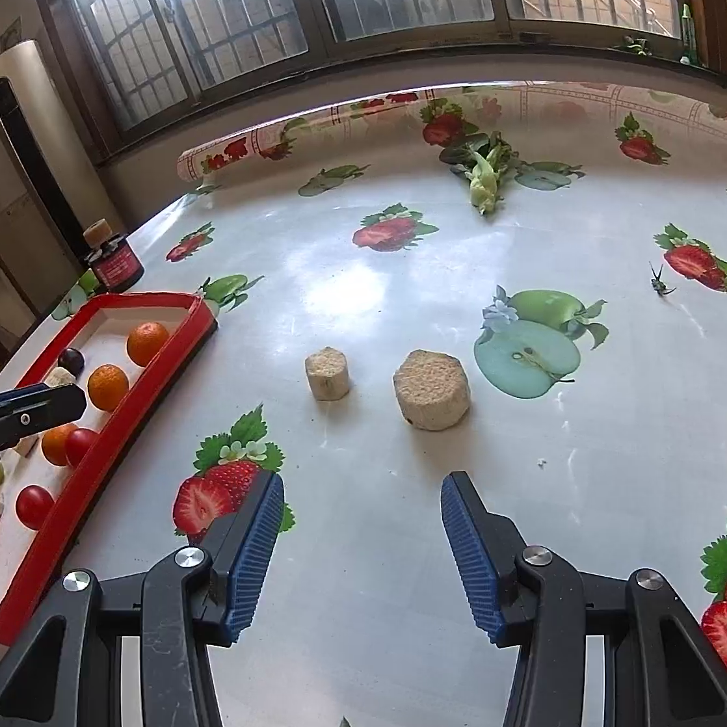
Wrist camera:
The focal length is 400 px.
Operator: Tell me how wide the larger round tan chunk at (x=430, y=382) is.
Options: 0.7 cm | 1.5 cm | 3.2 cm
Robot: 3.2 cm
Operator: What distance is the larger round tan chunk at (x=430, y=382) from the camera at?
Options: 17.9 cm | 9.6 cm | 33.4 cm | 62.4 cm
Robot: 17.9 cm
